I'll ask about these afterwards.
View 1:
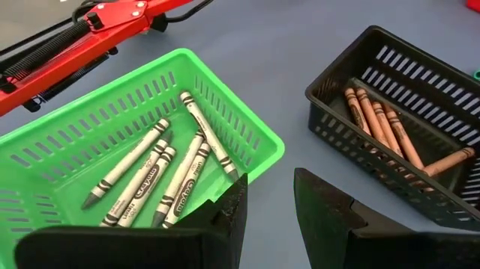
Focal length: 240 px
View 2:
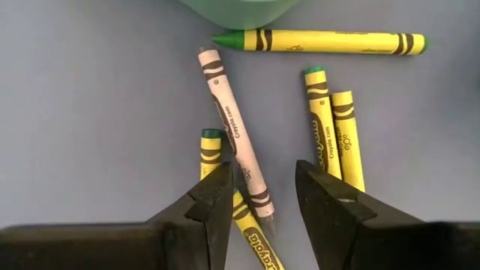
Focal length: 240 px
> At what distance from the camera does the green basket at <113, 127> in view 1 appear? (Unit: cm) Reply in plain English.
Roughly 18.3 cm from the viewpoint.
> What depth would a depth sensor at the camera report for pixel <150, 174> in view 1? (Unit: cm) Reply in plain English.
The depth is 18.4 cm.
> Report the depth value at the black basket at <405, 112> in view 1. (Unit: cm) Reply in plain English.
23.5 cm, roughly.
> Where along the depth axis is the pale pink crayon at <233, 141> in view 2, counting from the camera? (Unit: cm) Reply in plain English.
10.6 cm or so.
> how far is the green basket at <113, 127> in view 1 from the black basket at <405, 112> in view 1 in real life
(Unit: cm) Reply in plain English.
About 26.2 cm.
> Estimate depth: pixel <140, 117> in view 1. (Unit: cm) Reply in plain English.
19.5 cm.
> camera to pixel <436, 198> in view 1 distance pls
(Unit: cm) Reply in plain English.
Around 16.1 cm.
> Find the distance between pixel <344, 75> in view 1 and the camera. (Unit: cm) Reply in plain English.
About 22.2 cm from the camera.
